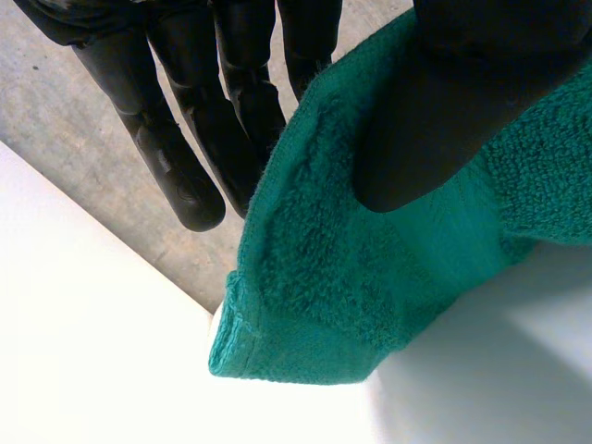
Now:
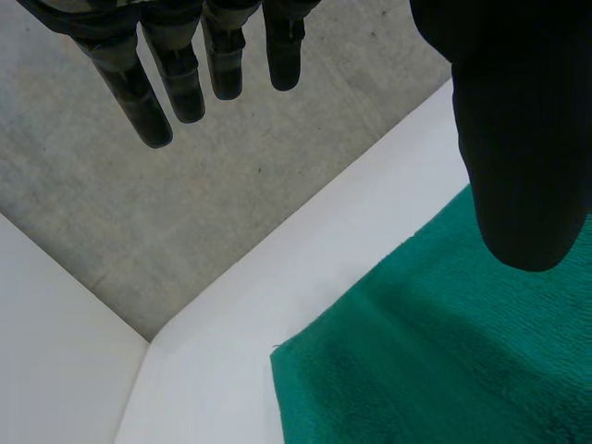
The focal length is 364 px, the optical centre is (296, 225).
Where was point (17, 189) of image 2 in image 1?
[78, 171]
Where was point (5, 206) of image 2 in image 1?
[69, 189]
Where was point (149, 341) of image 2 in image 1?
[212, 313]
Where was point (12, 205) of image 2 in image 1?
[76, 188]
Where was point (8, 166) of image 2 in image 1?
[69, 149]
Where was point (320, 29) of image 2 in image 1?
out of view
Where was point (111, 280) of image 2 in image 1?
[172, 256]
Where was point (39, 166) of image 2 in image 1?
[96, 148]
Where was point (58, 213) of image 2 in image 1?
[118, 192]
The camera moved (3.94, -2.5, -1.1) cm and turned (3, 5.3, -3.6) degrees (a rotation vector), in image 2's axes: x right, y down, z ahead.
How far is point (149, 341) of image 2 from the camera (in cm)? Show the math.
Match in image 1: (212, 313)
Lens distortion: small
Without the rotation = (212, 313) rotated by (-3, -5.3, 3.6) degrees = (168, 329)
Shift in x = 168 - 149 = 19 px
Pixels from centre = 168 - 296 = -128 px
Depth = (focal length · move right - pixels from centre · move ahead) / shift = (364 · 3.94 - (-128) · (-1.1)) / 19 = (1434.16 - 140.8) / 19 = 1293.36 / 19 = 68.1 cm
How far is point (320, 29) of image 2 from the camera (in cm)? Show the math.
Match in image 1: out of view, so can't triangulate
Depth ≈ 61.6 cm
